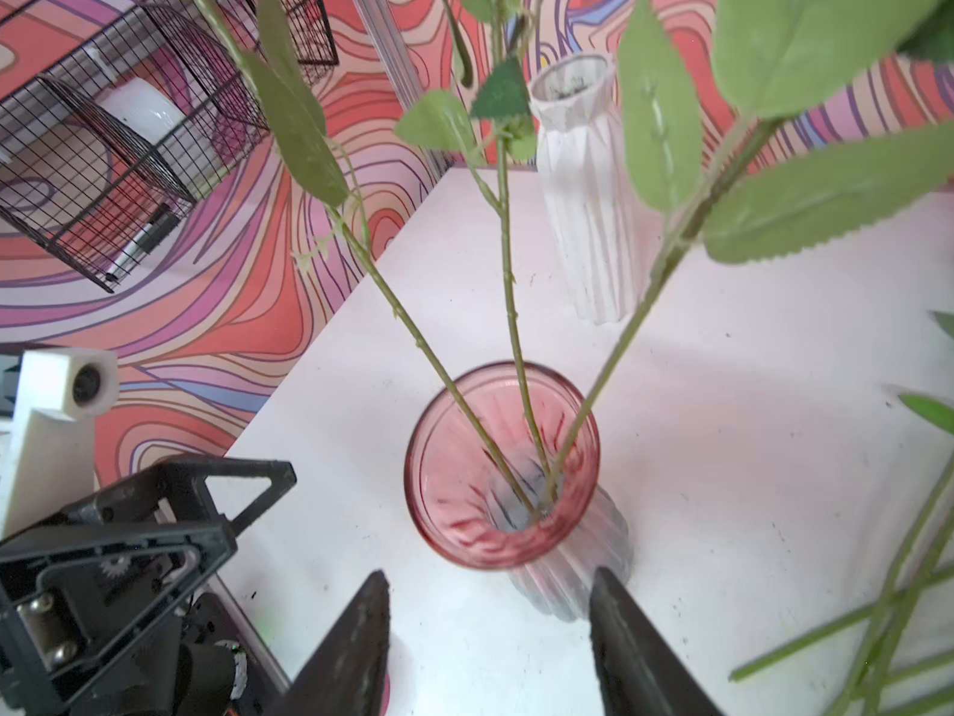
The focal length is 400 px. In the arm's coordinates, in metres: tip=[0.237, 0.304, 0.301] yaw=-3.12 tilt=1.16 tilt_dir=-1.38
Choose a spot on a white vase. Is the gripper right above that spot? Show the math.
White vase: at (591, 259)
Spot straight below the gripper: (612, 661)
Error right in the picture: about 0.051 m, ignoring height (the point only appears left of the landing spot because of the viewpoint)
Error up in the picture: about 0.298 m
Picture right, in the arm's axes = (cos(yaw), sin(yaw)) = (cos(-3.12), sin(-3.12)) = (-1.000, -0.022)
Picture up, in the arm's axes = (-sin(yaw), cos(yaw)) = (0.022, -1.000)
Move = error right * picture right + error up * picture up = 0.051 * (-1.000, -0.022) + 0.298 * (0.022, -1.000) = (-0.044, -0.299) m
Goal = tip + move = (0.237, 0.304) + (-0.044, -0.299) = (0.193, 0.005) m
Distance to move = sqrt((-0.044)^2 + (-0.299)^2) = 0.302 m
Lined up (within 0.02 m)? 0.302 >= 0.02, so no
